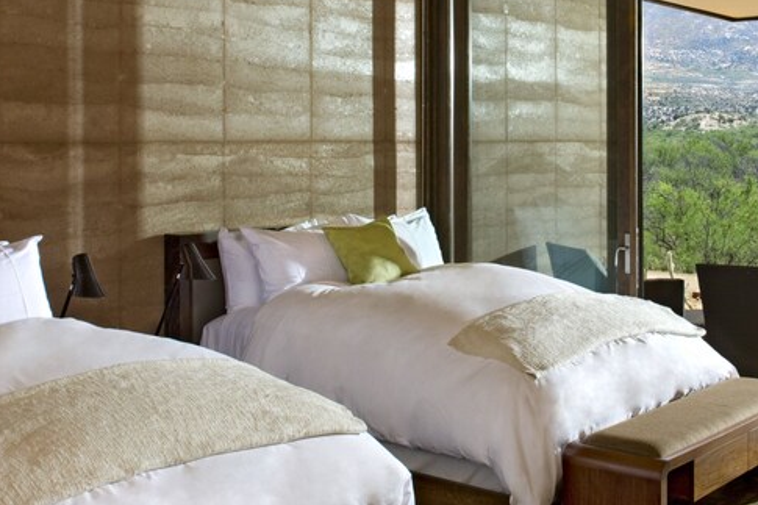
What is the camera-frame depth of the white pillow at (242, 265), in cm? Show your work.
Edges: (234, 229), (245, 308)
True span across the view ~ 35.7 cm
Span in the image = sqrt((245 - 234)**2 + (308 - 229)**2) = 80 px
Focal length ~ 1190 px
Distance from the camera = focal length * true span / span in the image = 1190 * 35.7 / 80 = 531.0 cm
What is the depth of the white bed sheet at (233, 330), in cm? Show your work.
Edges: (251, 306), (236, 359)
True span across the view ~ 23.8 cm
Span in the image = sqrt((251 - 236)**2 + (359 - 306)**2) = 55 px
Distance from the camera = focal length * true span / span in the image = 1190 * 23.8 / 55 = 514.9 cm
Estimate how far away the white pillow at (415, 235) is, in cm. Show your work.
Edges: (406, 212), (429, 268)
True span across the view ~ 30.3 cm
Span in the image = sqrt((429 - 406)**2 + (268 - 212)**2) = 61 px
Distance from the camera = focal length * true span / span in the image = 1190 * 30.3 / 61 = 591.1 cm
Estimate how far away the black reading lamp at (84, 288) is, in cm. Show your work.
Edges: (85, 252), (60, 317)
True span across the view ~ 26.7 cm
Span in the image = sqrt((85 - 60)**2 + (317 - 252)**2) = 70 px
Distance from the camera = focal length * true span / span in the image = 1190 * 26.7 / 70 = 453.9 cm
